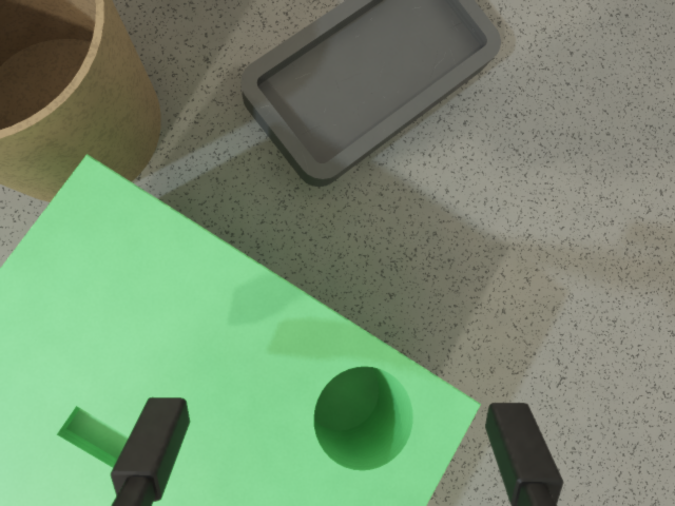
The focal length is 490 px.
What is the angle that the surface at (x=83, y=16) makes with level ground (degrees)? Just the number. 89
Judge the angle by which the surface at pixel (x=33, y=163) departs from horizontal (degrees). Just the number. 89
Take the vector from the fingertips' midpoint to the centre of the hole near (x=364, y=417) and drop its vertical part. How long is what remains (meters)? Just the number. 0.017
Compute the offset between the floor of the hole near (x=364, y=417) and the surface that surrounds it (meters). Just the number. 0.049
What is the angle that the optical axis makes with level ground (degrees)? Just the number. 80
